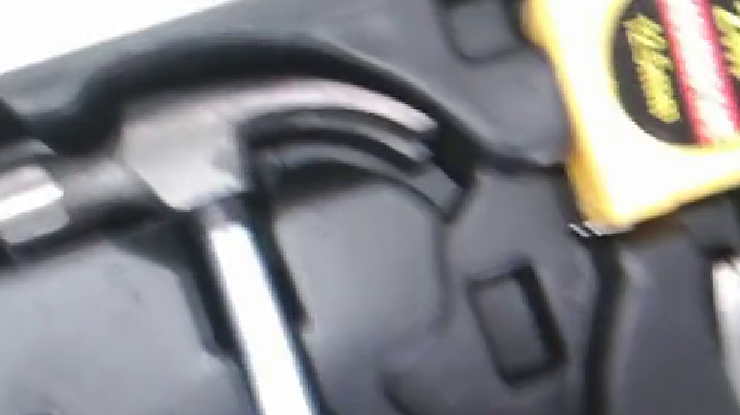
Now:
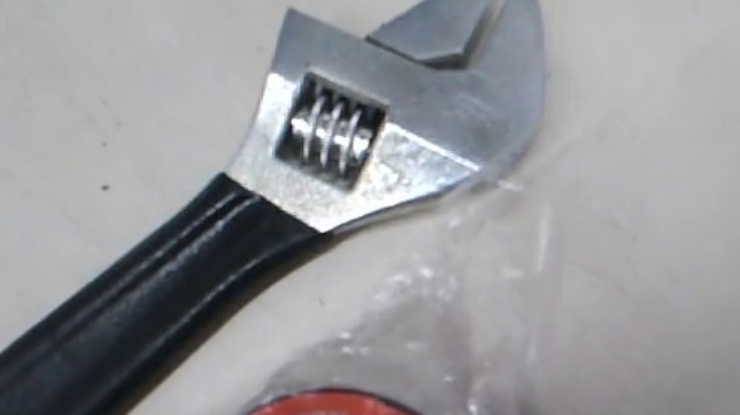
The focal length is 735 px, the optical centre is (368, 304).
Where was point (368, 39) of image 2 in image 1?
out of view
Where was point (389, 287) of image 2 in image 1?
out of view
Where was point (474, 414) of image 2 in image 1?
out of view
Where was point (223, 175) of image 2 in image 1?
out of view
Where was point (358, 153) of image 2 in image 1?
out of view
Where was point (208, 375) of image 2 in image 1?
out of view
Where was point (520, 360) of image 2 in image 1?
out of view
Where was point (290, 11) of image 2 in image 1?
out of view
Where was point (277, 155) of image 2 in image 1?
out of view
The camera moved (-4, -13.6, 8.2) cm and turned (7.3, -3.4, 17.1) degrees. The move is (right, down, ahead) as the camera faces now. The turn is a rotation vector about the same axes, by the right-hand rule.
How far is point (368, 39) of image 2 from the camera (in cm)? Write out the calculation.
In image 1: out of view, so can't triangulate
Estimated depth: about 13.6 cm
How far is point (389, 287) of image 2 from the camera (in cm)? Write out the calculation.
In image 1: out of view, so can't triangulate
Estimated depth: about 13.2 cm
